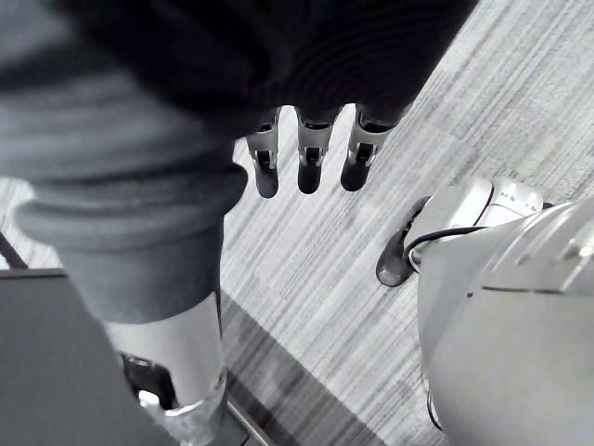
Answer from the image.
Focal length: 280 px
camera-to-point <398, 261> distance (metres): 0.51
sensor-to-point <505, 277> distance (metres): 0.12
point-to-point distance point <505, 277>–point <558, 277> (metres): 0.03
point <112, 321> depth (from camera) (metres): 0.07
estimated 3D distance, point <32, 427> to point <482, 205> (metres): 0.53
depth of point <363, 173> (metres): 0.16
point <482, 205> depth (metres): 0.27
